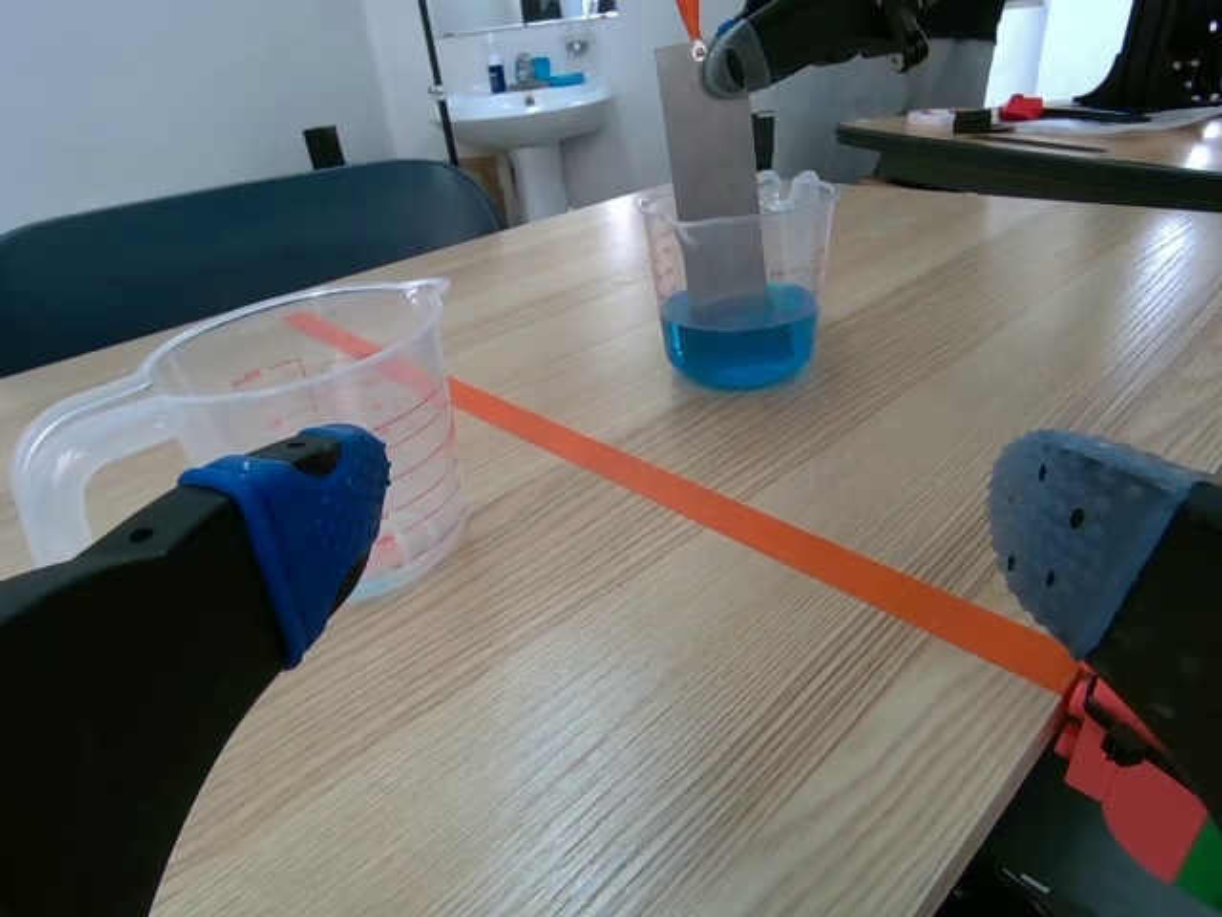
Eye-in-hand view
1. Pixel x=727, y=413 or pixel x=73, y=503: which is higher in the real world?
It's pixel x=73, y=503.
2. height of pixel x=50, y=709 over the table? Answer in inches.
It's 4.6 in up.
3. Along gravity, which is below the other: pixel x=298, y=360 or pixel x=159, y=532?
It's pixel x=298, y=360.
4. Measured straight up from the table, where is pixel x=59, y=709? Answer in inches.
It's 4.6 in up.
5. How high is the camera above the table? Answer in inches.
The camera is at 6.3 in.
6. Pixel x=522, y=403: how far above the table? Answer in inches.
Its height is 0.0 in.
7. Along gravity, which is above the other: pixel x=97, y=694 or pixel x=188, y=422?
Pixel x=97, y=694 is higher.
